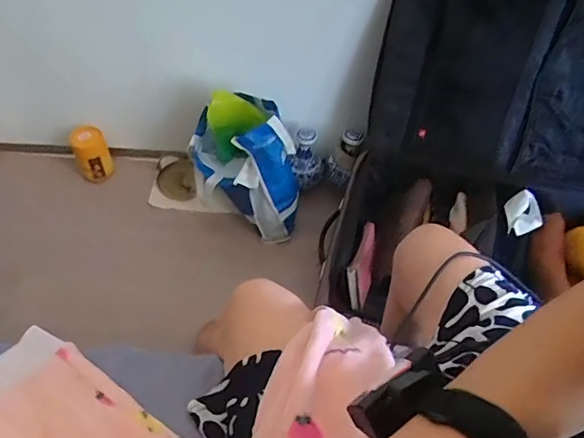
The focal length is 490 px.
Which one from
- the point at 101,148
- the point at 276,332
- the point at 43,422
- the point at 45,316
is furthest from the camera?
the point at 101,148

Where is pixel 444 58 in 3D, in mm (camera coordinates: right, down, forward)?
(330, -349, 1081)

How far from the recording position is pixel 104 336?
106.3cm

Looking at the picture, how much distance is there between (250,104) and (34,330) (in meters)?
0.681

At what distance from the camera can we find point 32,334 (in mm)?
571

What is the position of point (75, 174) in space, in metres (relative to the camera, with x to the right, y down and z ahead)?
(-0.579, -0.120, 1.292)

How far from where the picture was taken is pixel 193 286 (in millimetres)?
1163

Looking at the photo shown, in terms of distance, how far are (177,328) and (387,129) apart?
0.733 m

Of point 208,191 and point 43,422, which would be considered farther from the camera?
point 208,191

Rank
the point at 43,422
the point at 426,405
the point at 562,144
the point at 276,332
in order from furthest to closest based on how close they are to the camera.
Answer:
the point at 562,144 → the point at 276,332 → the point at 43,422 → the point at 426,405

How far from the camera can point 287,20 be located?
3.411 feet

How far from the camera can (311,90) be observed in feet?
4.153

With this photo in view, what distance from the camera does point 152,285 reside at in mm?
1133

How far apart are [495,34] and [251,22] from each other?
0.519 meters

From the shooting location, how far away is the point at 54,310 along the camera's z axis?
40.30 inches

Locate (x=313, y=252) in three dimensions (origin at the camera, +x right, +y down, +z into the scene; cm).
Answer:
(5.2, 8.2, 122.0)

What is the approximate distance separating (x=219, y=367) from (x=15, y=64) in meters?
1.028

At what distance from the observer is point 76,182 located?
1256 mm

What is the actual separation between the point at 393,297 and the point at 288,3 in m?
0.609

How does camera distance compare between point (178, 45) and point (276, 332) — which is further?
point (178, 45)

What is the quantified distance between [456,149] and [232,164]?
1.807 ft

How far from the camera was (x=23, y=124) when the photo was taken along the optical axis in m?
1.327

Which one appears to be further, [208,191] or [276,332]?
[208,191]
